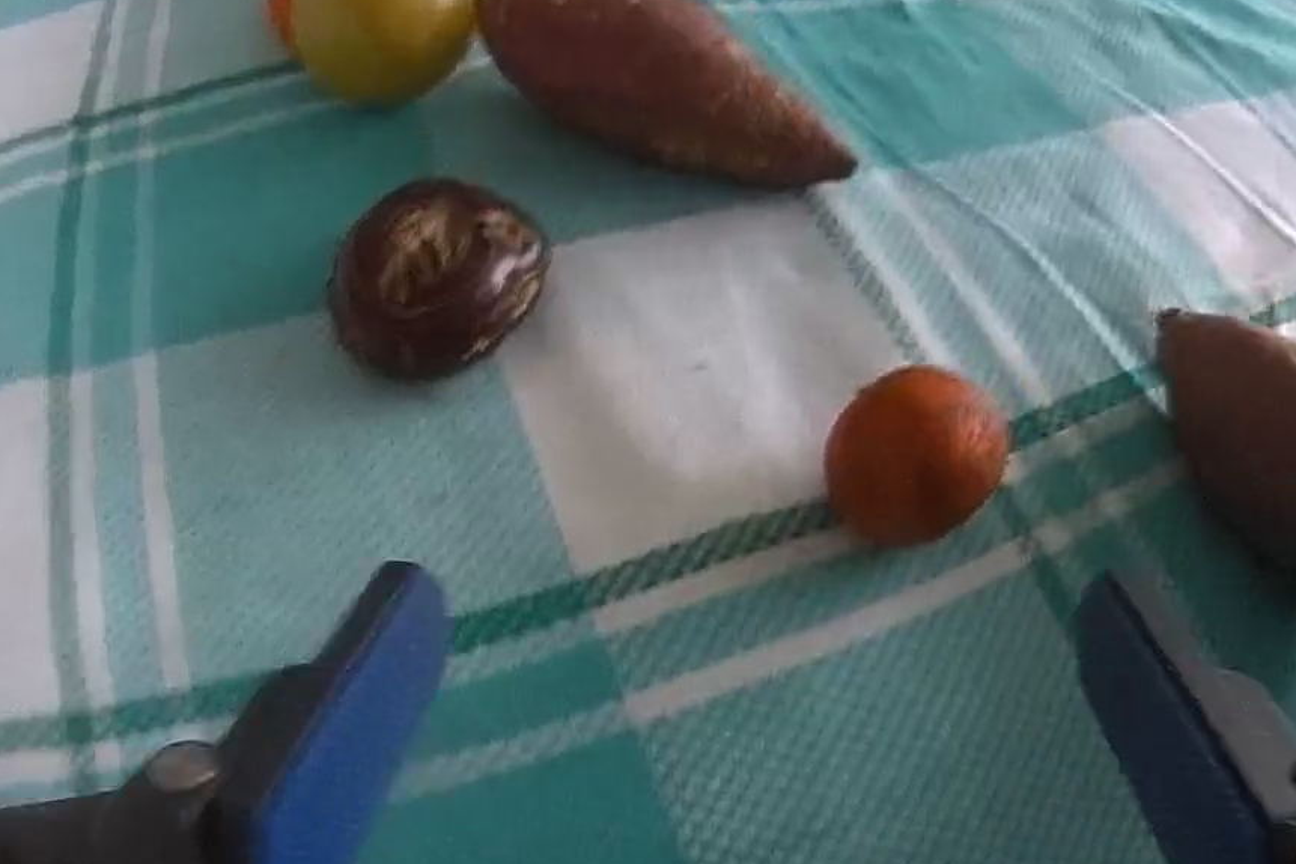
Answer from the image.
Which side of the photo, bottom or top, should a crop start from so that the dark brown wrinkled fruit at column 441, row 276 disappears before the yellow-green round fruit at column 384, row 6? bottom
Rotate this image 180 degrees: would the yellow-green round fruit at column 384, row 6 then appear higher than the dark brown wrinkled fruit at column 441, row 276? no
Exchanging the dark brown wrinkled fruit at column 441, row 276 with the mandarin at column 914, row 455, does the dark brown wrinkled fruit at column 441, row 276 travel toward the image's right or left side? right
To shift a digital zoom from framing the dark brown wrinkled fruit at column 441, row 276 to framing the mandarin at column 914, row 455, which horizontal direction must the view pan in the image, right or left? right
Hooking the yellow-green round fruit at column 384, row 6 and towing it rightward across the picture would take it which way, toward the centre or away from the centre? toward the centre
